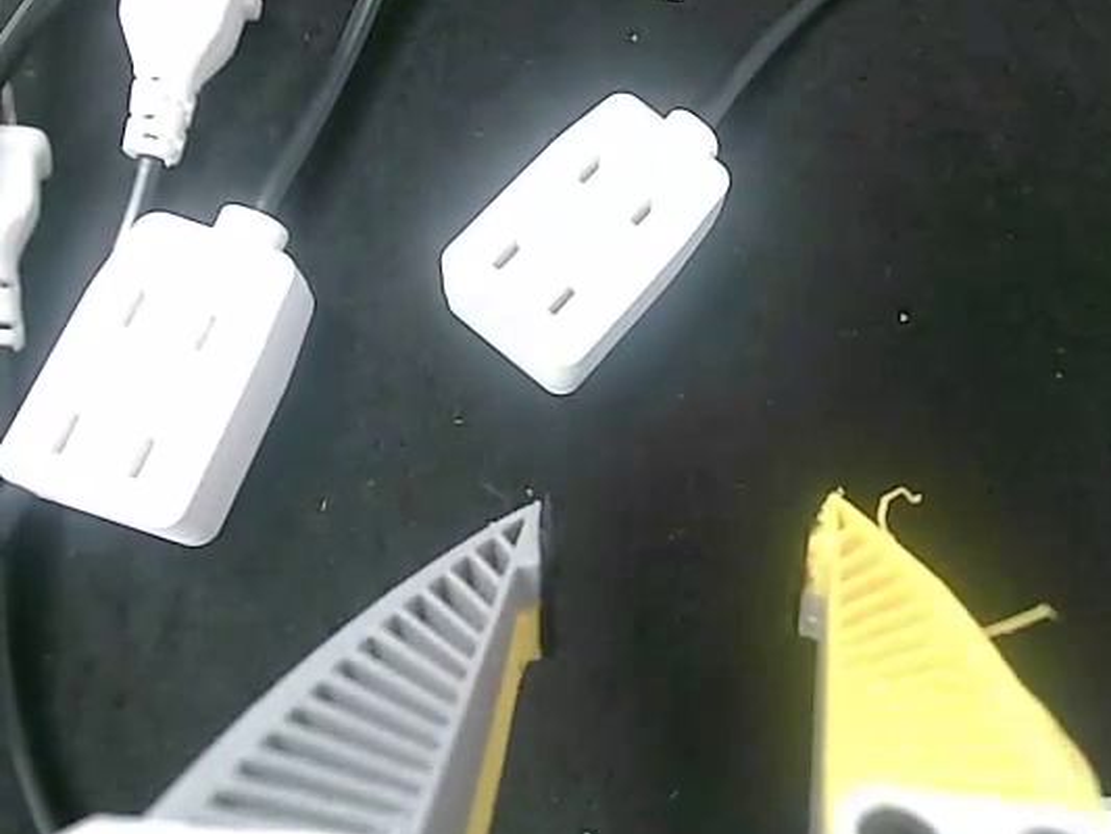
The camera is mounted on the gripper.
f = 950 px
<question>Quick check: width of the white outlet socket in cm? Round it.</question>
<answer>~3 centimetres.</answer>
<question>How far into the scene is the white outlet socket, counting from the camera in cm? Round it.</question>
<answer>~16 centimetres.</answer>
<question>What's your best estimate of how long the white outlet socket is in cm? Round it.</question>
<answer>~6 centimetres.</answer>
<question>What's the camera depth reading for the loose two-prong plug in cm? Round it.</question>
<answer>~17 centimetres.</answer>
<question>Give me the depth of the black table cloth. Answer in cm. Round it.</question>
<answer>~19 centimetres.</answer>
